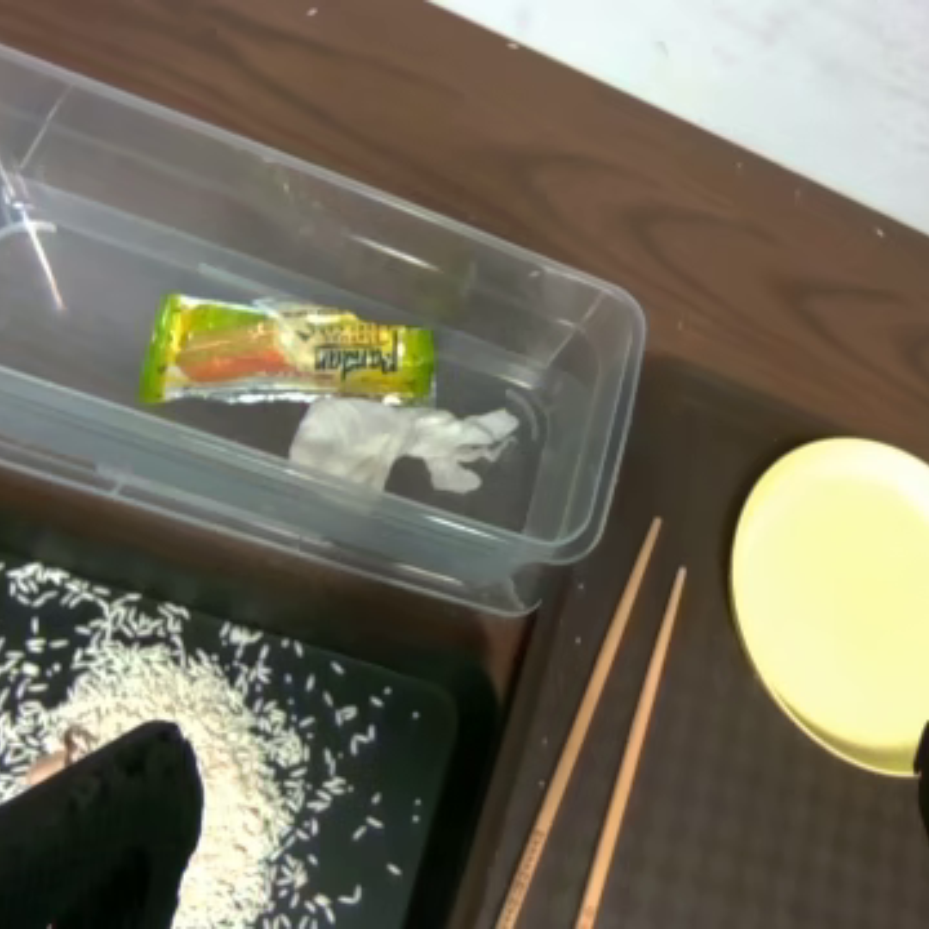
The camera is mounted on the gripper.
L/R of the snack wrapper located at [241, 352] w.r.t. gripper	left
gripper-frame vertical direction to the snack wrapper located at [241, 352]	down
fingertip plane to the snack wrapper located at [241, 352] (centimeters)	31.3
